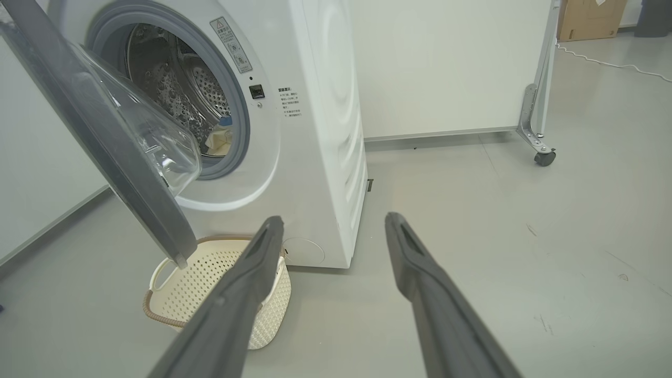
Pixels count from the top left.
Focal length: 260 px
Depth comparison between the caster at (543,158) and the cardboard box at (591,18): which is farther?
The cardboard box.
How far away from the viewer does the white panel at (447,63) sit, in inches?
36.5 inches.
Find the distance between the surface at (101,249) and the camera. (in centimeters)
97.6 centimeters.
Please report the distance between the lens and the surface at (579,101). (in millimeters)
1254 millimeters.
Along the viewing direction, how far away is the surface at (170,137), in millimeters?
428 millimeters.
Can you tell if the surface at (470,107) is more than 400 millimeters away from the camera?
Yes.
